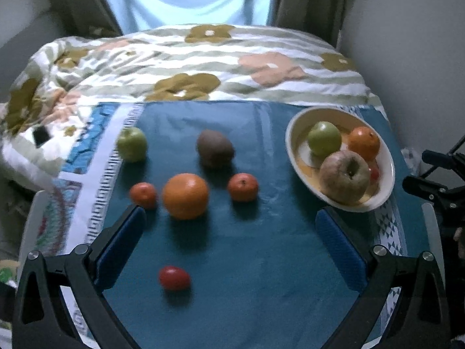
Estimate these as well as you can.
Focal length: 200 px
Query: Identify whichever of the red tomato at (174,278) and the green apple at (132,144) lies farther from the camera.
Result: green apple
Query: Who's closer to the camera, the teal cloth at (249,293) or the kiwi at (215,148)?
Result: teal cloth
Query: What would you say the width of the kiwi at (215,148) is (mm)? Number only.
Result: 51
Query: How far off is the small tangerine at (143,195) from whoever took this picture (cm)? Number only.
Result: 22.8
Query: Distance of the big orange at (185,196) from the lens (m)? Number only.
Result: 0.214
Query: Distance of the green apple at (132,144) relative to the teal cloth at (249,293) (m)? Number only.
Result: 0.246
